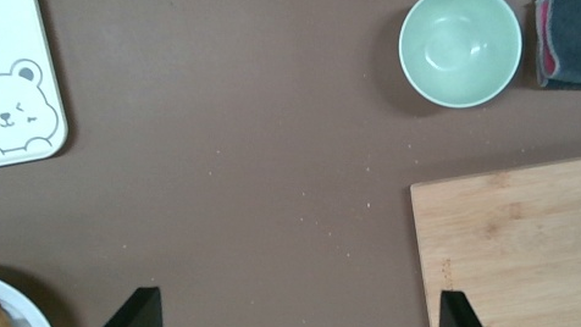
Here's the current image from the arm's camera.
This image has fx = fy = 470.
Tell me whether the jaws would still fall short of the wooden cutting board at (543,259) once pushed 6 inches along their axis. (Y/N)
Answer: Y
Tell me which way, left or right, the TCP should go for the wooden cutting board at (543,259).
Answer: right
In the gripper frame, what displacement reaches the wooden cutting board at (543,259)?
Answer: 9.6 inches right; 4.9 inches down; 13.5 inches forward
